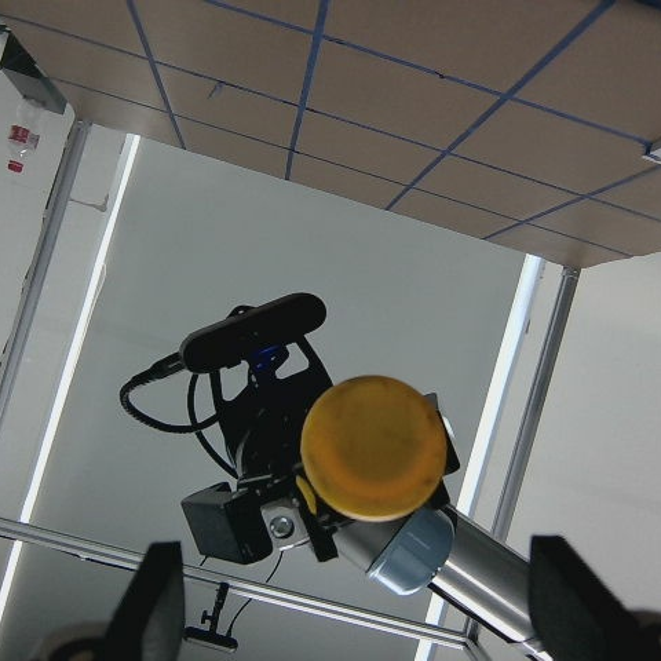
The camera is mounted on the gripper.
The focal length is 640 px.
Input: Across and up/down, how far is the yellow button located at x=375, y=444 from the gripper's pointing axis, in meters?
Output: Move the gripper 0.006 meters to the right and 0.027 meters up.
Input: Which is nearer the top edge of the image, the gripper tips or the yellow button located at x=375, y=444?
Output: The yellow button located at x=375, y=444 is closer to the top edge than the gripper tips.
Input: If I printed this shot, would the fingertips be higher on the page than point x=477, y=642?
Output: Yes.
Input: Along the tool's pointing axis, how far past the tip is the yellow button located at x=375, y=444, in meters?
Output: 0.011 meters or so.
